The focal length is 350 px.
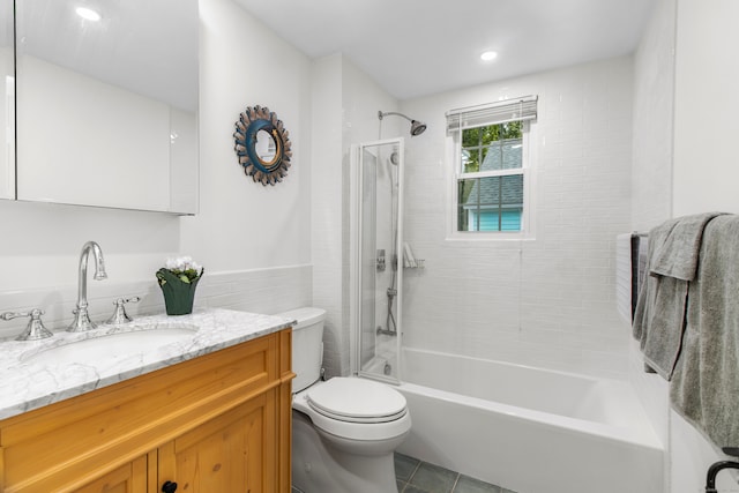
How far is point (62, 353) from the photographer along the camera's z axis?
1.06 m

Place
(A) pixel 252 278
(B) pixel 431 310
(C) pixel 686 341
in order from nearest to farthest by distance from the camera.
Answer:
(C) pixel 686 341, (A) pixel 252 278, (B) pixel 431 310

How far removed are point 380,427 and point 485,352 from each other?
1.43m

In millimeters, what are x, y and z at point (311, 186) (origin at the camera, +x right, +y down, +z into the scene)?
(-394, -406, 2350)

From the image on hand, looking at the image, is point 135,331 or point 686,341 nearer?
point 686,341

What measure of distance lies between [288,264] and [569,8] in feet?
6.85

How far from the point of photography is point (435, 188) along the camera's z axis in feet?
9.42

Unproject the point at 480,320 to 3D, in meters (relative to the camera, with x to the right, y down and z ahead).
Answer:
(0.87, 0.57, 2.70)

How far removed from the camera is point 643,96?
196 cm

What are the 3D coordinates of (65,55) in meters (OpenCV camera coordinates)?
(-1.02, -0.64, 1.16)

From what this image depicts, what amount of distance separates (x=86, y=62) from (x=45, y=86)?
0.16 metres

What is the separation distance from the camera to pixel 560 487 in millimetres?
1689

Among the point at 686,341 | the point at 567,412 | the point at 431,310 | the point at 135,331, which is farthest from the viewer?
the point at 431,310

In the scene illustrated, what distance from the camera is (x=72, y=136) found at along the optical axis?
1.18 metres

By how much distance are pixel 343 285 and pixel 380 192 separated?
66 cm

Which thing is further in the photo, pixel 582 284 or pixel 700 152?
pixel 582 284

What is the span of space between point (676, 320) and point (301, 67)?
90.0 inches

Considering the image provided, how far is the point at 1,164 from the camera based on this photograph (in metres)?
1.02

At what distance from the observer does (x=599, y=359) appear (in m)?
2.35

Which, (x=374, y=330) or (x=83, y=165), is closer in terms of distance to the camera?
(x=83, y=165)

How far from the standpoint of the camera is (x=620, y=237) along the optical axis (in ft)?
6.20

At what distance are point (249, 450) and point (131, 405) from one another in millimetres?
483

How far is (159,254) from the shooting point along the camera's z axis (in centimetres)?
149
